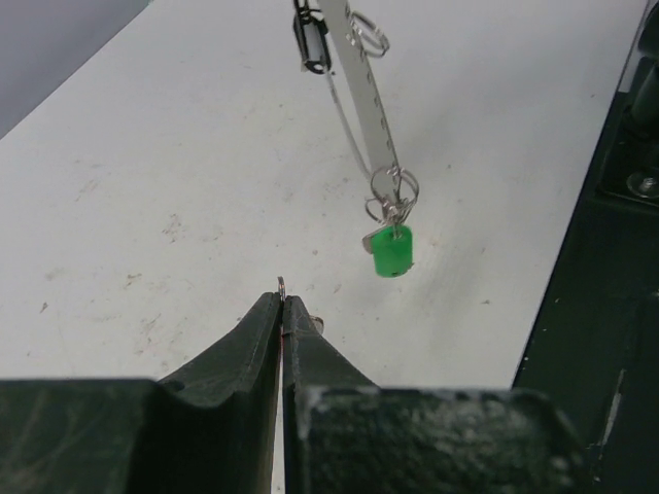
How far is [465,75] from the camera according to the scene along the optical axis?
20.78 inches

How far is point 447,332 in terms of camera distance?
366mm

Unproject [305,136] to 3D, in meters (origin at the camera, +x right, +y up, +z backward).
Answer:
(-0.028, 0.127, -0.512)

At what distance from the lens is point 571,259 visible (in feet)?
1.261

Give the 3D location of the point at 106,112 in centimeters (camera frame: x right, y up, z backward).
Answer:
(-30.7, 18.5, -59.3)

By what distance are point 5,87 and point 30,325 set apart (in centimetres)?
40.7

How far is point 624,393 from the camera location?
0.323m

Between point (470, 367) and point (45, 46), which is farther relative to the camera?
point (45, 46)

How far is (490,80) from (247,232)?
32.4 centimetres

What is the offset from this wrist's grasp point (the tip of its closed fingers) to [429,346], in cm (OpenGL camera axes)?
(9.5, -6.1, -21.3)

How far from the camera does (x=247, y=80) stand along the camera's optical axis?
1.915 ft

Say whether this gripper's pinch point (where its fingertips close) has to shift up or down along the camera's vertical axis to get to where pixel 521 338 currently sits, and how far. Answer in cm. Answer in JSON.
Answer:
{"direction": "down", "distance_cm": 5.2}

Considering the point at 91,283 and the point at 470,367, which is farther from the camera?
the point at 91,283

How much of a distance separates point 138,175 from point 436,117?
34.8 centimetres

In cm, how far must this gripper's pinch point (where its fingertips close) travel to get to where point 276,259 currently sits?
27.9

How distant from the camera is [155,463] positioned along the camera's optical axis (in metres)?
0.038

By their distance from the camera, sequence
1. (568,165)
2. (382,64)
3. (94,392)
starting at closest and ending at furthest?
(94,392)
(568,165)
(382,64)

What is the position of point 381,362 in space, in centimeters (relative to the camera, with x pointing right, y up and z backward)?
(4.1, -9.3, -36.0)

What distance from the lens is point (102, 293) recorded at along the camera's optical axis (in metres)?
0.430

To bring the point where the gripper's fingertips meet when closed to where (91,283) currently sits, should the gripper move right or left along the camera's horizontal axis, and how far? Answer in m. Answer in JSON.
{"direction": "left", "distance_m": 0.229}

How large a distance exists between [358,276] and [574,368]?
17.9cm

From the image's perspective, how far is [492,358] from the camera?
0.350m

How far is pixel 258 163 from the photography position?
19.64 inches

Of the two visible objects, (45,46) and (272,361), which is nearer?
(272,361)

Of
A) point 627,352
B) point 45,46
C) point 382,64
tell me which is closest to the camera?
point 627,352

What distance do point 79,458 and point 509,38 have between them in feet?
2.072

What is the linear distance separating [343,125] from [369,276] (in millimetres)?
199
